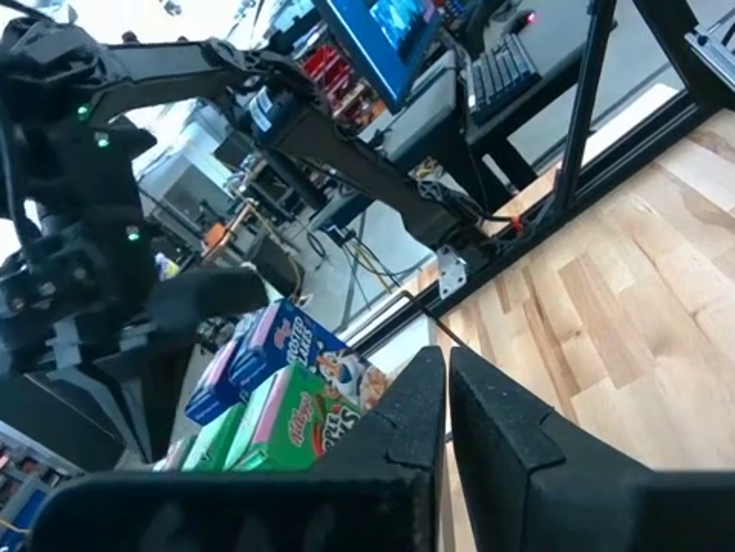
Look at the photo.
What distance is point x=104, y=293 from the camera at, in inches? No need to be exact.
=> 11 inches.
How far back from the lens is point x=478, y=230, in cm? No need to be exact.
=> 73 centimetres.
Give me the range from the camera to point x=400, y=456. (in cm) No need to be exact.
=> 6 centimetres.
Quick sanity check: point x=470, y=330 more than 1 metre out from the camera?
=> No.
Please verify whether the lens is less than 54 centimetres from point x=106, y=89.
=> Yes.
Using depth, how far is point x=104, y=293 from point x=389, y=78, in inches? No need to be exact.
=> 29 inches.
